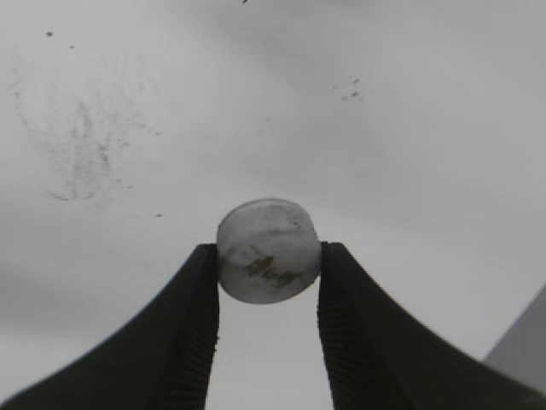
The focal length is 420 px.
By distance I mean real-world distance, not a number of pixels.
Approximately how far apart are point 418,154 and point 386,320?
0.902 feet

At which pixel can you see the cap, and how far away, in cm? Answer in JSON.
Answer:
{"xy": [269, 250], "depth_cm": 11.2}

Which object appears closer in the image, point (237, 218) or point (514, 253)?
point (237, 218)

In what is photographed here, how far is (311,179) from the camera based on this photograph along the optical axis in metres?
0.325

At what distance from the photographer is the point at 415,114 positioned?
31.8 centimetres

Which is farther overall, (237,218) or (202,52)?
(202,52)

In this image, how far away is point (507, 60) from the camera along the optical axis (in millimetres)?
314

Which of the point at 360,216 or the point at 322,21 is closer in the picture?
the point at 322,21

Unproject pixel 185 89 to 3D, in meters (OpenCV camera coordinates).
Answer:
(-0.059, -0.066, 0.278)

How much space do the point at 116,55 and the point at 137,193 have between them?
9.5cm

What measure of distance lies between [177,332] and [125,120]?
0.757 ft

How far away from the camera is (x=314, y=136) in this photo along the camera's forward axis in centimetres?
31.0

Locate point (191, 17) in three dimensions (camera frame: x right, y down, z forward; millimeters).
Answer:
(-52, -106, 261)

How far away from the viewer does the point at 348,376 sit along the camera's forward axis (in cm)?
8.6

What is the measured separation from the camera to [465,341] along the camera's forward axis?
1.439ft

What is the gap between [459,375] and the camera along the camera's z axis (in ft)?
0.207

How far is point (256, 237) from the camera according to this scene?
11.2 centimetres

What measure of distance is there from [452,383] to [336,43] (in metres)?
0.258
